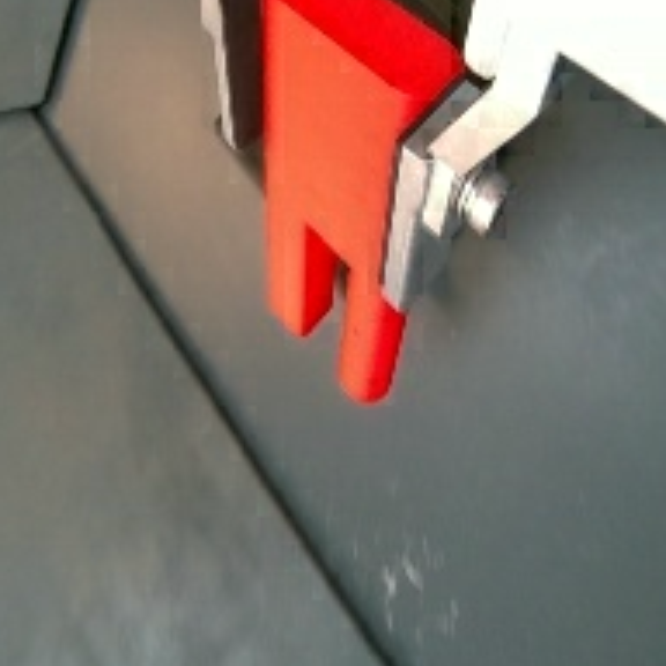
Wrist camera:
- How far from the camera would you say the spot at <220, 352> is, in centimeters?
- The spot at <220, 352> sits about 35.0 centimetres away.
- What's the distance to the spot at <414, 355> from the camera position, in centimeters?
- The spot at <414, 355> sits about 28.2 centimetres away.
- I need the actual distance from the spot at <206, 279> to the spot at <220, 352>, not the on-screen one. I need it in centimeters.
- Around 3.7 centimetres.
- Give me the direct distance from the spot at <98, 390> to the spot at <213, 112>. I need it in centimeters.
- Looks like 15.4 centimetres.
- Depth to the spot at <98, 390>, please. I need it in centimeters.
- About 34.7 centimetres from the camera.
